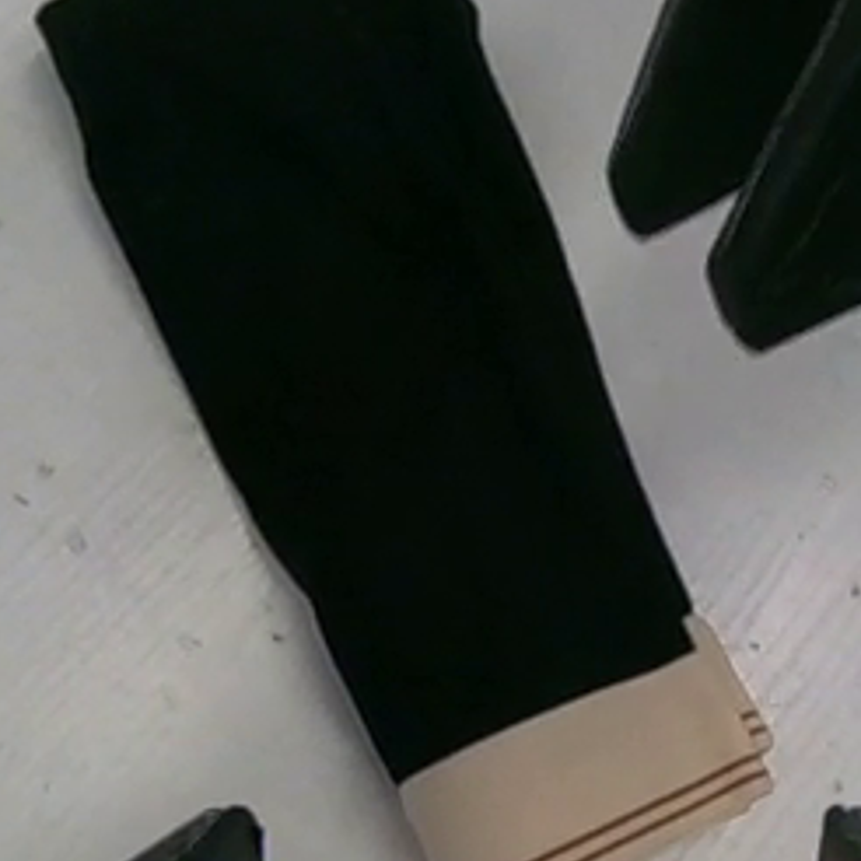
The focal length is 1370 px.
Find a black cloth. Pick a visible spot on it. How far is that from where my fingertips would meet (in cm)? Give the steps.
Where the fingertips would meet: at (542, 835), depth ≈ 14.8 cm
Black cloth: at (309, 176), depth ≈ 30.1 cm
Ahead = object depth - fingertip depth = 30.1 - 14.8 = 15.3 cm
Right of the fingertips ≈ -6.0 cm
Down from the fingertips ≈ -12.0 cm
Straight-line distance = √(ahead² + right² + down²) = √(15.3² + (-6.0)² + (-12.0)²) = 20.3 cm
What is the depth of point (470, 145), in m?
0.32
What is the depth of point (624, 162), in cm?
19.7
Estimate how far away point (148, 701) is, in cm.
27.8
